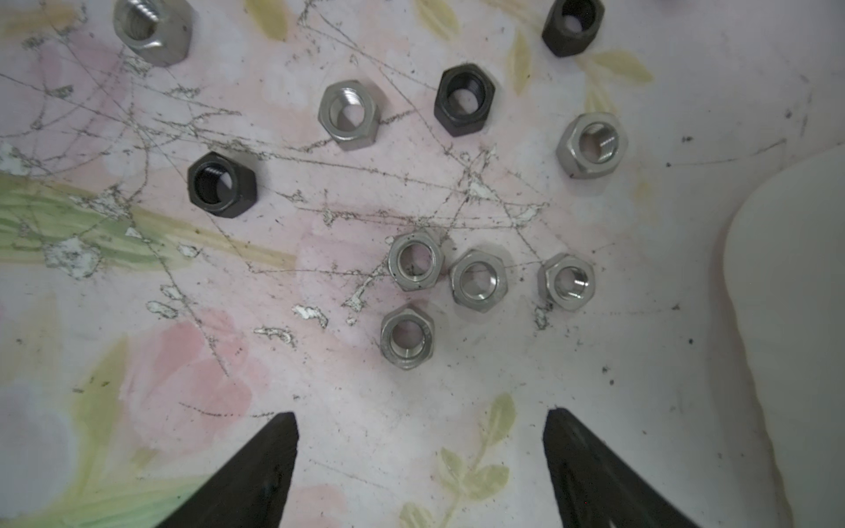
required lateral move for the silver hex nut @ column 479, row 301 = right
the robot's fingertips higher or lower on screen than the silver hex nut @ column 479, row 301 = lower
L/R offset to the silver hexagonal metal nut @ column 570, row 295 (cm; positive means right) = 7.0
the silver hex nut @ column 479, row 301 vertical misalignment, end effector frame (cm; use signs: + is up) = 1.3
